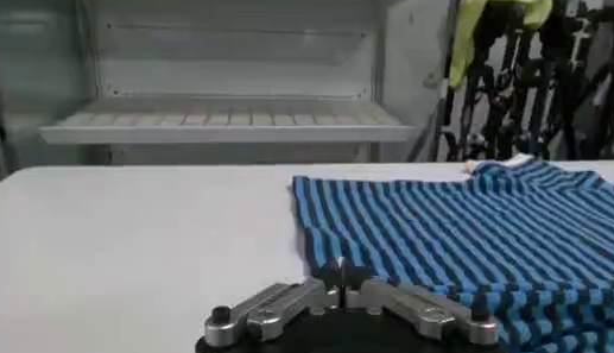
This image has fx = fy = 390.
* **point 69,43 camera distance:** 1092mm
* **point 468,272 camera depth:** 331mm
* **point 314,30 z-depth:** 1255mm
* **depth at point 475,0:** 1106mm
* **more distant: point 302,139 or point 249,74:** Point 249,74
